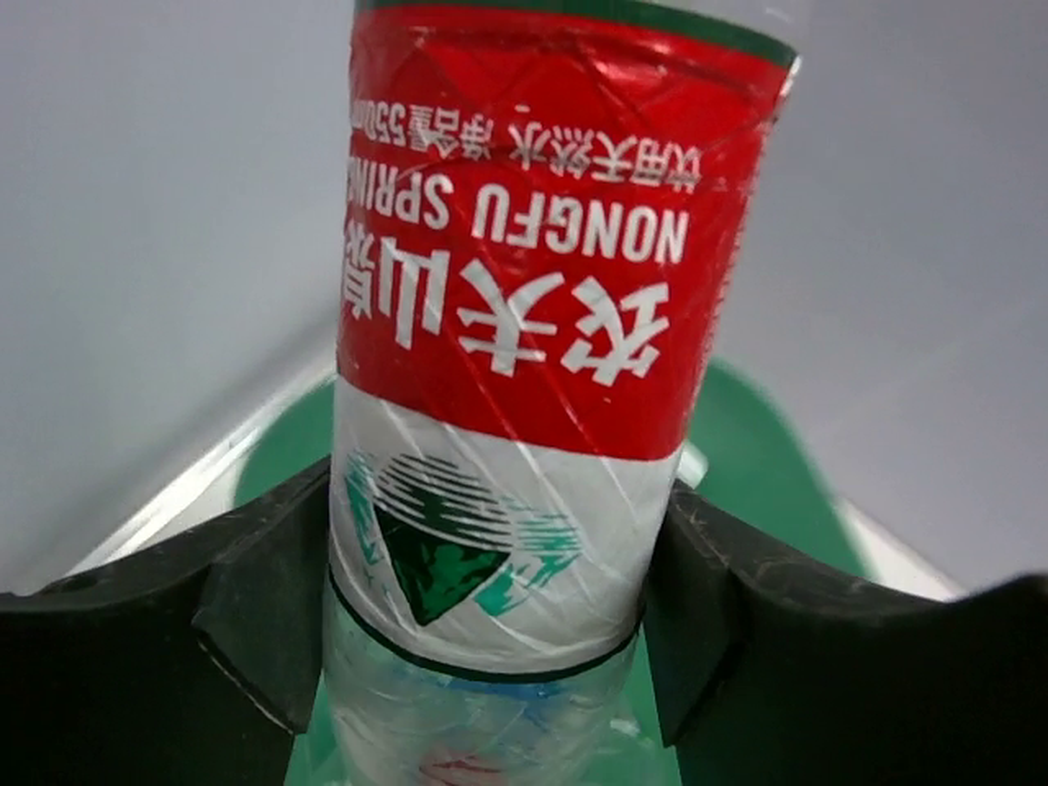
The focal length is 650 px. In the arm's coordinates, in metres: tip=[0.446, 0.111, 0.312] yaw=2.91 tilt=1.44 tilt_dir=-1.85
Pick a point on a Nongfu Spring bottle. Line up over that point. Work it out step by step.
Nongfu Spring bottle: pixel (524, 279)
Spot straight below the gripper: (488, 471)
Gap right in the picture ≈ -0.019 m, after correcting for the viewing angle (in raw pixels, the point is right of the landing spot)
Gap up in the picture ≈ -0.013 m, after correcting for the viewing angle (in raw pixels, the point is above the landing spot)
Picture right, in the arm's axes = (cos(yaw), sin(yaw)) = (cos(2.91), sin(2.91)) = (-0.973, 0.230)
Picture up, in the arm's axes = (-sin(yaw), cos(yaw)) = (-0.230, -0.973)
Move = gap right × picture right + gap up × picture up = -0.019 × (-0.973, 0.230) + (-0.013) × (-0.230, -0.973) = (0.021, 0.008) m
Goal = tip + move = (0.446, 0.111) + (0.021, 0.008) = (0.467, 0.119) m
Length of the move = √(0.021² + 0.008²) = 0.022 m
Lined up before moving (within 0.02 m)? 0.022 ≥ 0.02, so no
